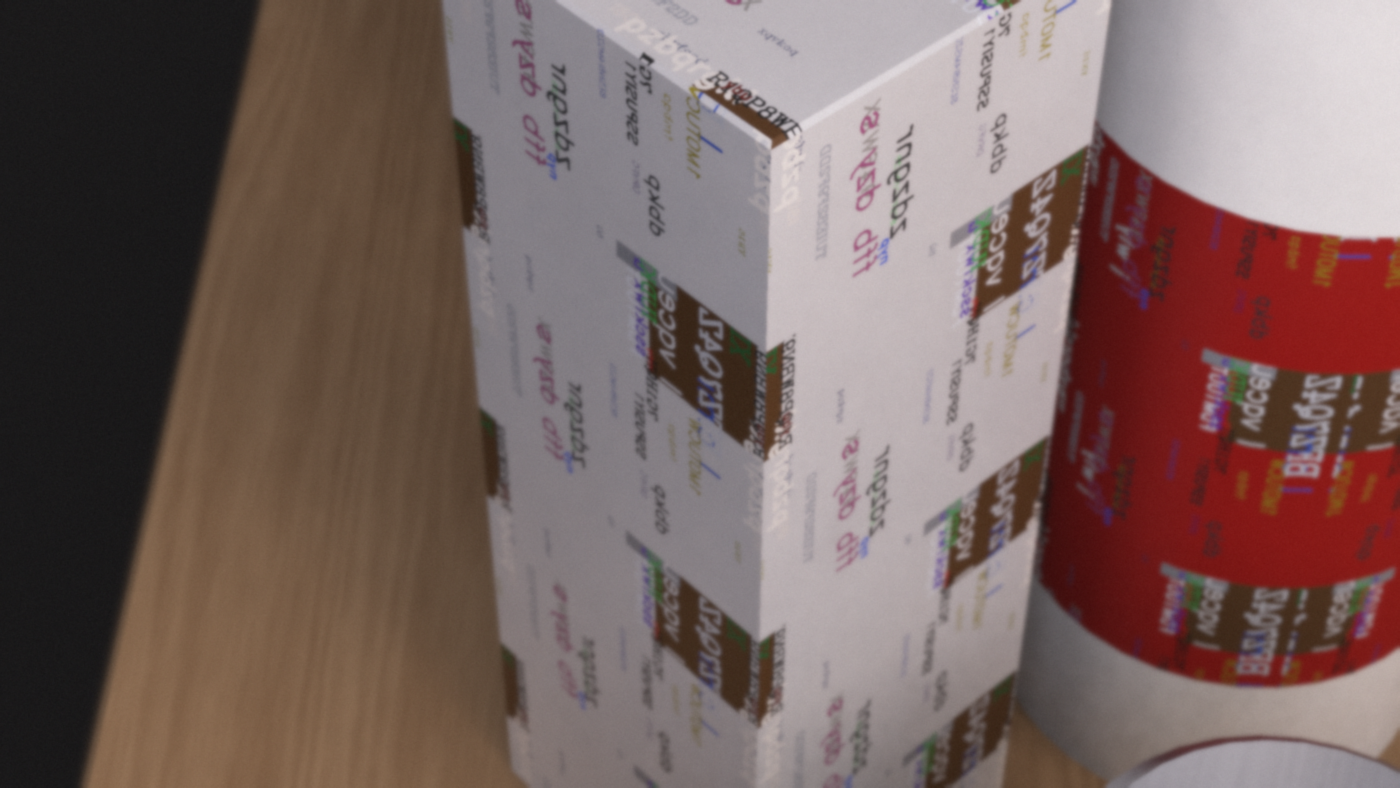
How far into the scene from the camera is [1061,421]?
47.2 centimetres

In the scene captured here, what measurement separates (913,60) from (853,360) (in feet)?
0.171

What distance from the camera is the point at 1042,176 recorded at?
1.276ft

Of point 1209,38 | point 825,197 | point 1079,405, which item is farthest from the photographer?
point 1079,405

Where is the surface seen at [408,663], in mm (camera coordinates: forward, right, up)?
(541, -62, -57)

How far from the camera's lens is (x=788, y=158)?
0.339 metres

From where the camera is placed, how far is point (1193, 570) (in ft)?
1.530

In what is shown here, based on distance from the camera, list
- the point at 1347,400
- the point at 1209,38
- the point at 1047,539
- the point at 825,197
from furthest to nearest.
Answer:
1. the point at 1047,539
2. the point at 1347,400
3. the point at 1209,38
4. the point at 825,197

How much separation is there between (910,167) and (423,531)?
9.21 inches

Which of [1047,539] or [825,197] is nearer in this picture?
[825,197]

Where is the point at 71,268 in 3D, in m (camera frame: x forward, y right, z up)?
(1.541, -0.380, 0.076)

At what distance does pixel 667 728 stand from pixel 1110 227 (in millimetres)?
117

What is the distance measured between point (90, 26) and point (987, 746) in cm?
133.6

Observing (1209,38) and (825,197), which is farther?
(1209,38)

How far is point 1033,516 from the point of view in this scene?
1.489 feet

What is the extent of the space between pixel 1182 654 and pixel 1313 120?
131mm

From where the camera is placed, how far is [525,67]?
1.226 ft

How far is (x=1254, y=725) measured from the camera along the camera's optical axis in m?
0.494

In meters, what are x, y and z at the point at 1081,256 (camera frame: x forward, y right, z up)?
(0.444, 0.066, 0.024)

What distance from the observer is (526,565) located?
0.463 meters

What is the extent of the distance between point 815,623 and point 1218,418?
81 mm

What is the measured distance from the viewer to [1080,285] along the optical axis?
0.448 meters

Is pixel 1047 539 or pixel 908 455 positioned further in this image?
pixel 1047 539
